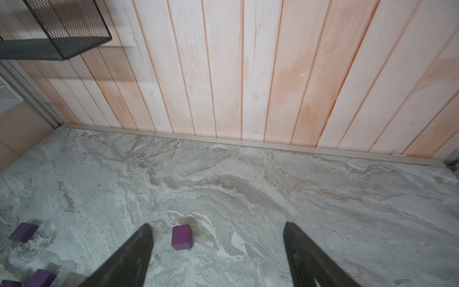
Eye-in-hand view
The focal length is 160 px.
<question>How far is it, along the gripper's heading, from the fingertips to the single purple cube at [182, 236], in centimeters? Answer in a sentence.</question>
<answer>Along where the gripper points, the separation between its tips and the single purple cube at [182, 236] is 11.9 centimeters.</answer>
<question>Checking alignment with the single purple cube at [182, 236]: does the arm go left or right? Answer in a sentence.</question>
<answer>Relative to the gripper, the single purple cube at [182, 236] is on the left.</answer>
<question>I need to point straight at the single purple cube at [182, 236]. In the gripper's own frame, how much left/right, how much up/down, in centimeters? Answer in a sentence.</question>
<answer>The in-plane displacement from the gripper axis to the single purple cube at [182, 236] amounts to 6.8 centimeters left and 17.6 centimeters down.</answer>
